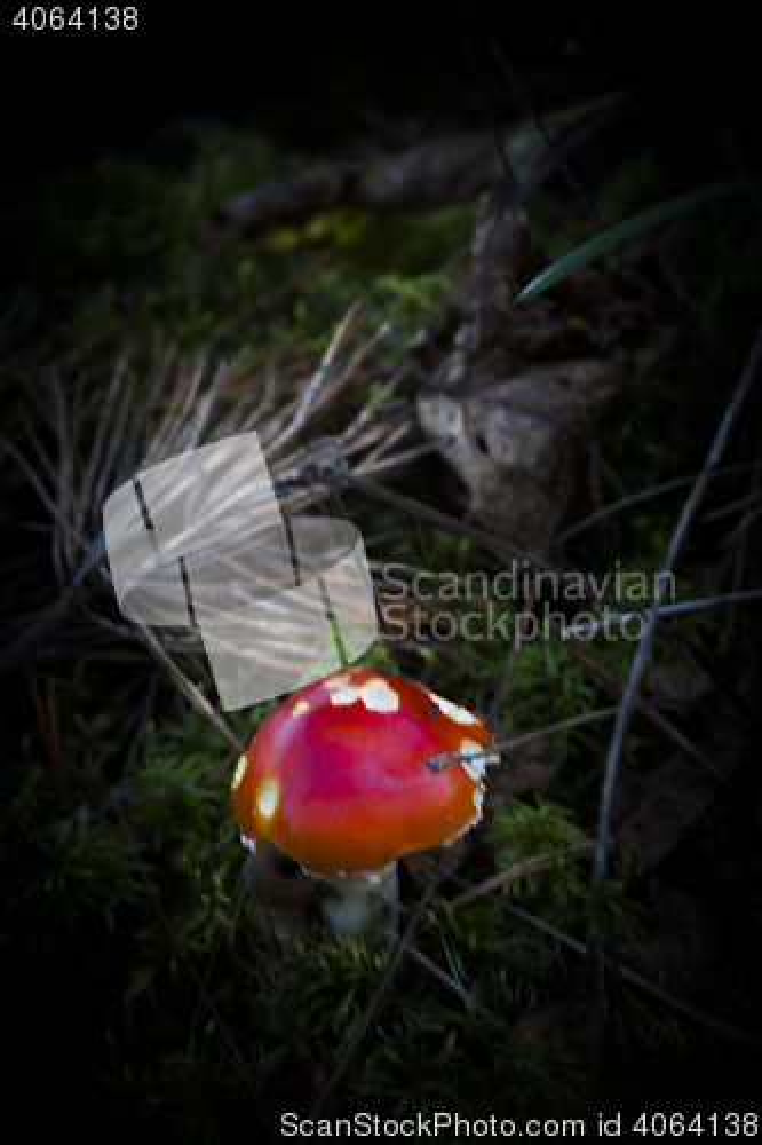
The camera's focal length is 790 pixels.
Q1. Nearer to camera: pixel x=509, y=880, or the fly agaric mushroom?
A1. The fly agaric mushroom is closest.

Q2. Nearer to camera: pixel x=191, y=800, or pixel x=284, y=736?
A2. Pixel x=284, y=736 is closest.

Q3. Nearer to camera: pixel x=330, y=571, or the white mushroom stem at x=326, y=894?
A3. The white mushroom stem at x=326, y=894 is closest.

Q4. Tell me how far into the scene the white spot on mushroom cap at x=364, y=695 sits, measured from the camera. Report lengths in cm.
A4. Approximately 19.8cm.

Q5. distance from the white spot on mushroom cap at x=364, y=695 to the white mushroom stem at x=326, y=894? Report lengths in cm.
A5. Estimated: 5.9cm.

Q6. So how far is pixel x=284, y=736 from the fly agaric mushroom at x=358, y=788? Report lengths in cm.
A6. ~2.4cm

